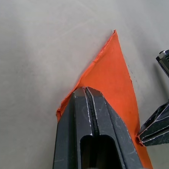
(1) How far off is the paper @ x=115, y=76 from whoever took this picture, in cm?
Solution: about 12.5 cm
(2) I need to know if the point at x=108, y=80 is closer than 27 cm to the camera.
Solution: yes
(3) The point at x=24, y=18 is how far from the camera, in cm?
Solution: about 10.1 cm
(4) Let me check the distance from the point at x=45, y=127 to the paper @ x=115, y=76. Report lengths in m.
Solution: about 0.069 m
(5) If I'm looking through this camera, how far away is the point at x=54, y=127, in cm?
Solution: about 9.0 cm
